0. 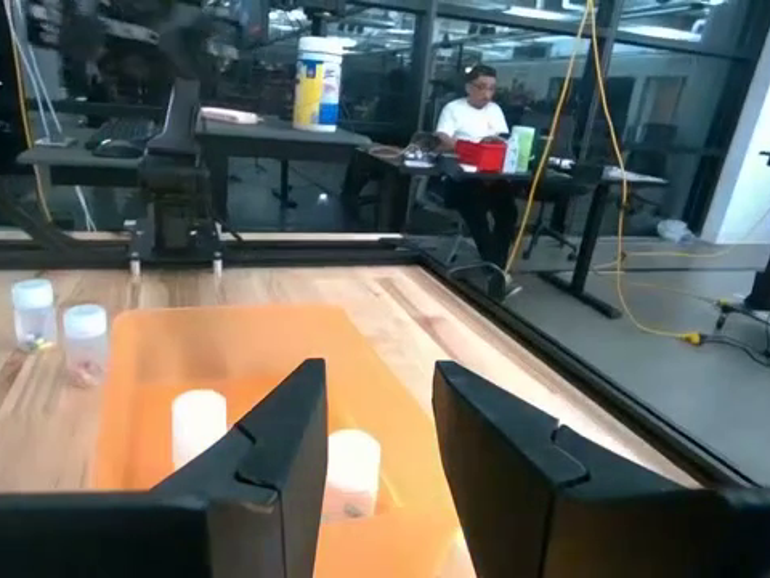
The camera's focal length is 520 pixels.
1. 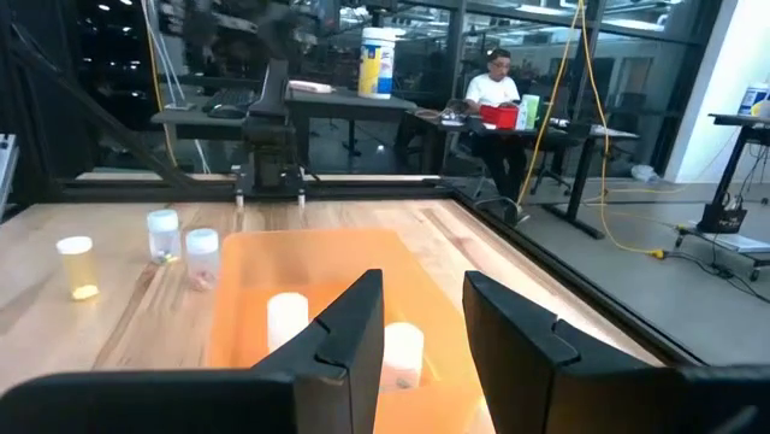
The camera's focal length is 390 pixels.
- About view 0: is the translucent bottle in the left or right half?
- Left
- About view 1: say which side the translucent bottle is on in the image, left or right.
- Left
